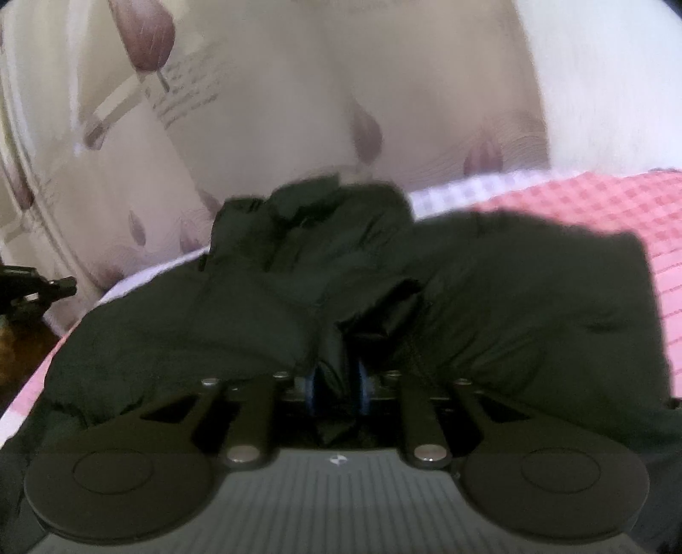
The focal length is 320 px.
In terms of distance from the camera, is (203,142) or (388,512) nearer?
(388,512)

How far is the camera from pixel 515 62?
0.255 meters

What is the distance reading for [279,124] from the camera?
32.3cm

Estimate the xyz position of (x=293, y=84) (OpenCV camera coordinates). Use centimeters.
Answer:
(-5.9, -22.7, 29.6)

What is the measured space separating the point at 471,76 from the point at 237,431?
1.228 feet

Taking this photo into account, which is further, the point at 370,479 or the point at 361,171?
the point at 361,171

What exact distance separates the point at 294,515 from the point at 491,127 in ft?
1.269

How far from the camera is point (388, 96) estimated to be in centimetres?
30.0

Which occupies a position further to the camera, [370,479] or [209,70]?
[209,70]

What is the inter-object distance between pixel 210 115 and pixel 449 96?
27.5 centimetres

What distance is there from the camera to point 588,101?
0.256 m

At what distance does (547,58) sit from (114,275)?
0.728m

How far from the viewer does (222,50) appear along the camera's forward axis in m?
0.266

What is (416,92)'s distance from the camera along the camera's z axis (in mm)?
293

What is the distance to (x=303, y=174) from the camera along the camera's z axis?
0.359m

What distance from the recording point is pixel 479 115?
298 millimetres

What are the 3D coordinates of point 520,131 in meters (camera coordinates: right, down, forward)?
(0.207, -0.186, 0.302)

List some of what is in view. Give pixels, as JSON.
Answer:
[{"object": "bed", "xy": [618, 205]}, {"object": "jacket", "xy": [512, 298]}]
